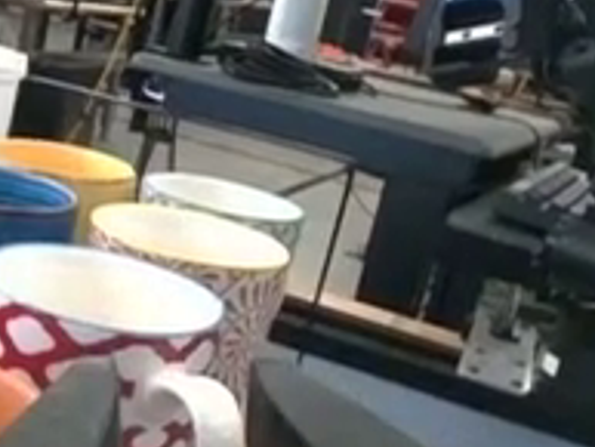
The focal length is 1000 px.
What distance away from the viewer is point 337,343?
2.547ft

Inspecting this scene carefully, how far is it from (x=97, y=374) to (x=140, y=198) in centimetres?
40.3

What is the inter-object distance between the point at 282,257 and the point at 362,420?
13.24 inches

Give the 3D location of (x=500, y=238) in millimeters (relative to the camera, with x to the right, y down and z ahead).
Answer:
(198, 16, 1074)

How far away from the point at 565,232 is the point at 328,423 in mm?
672

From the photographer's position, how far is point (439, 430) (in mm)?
686

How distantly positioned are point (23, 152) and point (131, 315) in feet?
0.798

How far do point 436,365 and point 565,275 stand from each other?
0.371 feet

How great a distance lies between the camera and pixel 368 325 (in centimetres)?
82.5

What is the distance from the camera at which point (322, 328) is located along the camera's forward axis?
2.613 ft

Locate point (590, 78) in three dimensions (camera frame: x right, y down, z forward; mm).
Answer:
(168, -86, 637)

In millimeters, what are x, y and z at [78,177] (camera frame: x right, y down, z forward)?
(-108, -23, 483)

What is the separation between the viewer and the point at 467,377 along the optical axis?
753mm

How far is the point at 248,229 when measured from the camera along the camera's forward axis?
44.8cm

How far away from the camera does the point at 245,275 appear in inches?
15.53

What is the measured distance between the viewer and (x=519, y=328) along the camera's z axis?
0.863 meters

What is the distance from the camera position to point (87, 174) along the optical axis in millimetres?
501
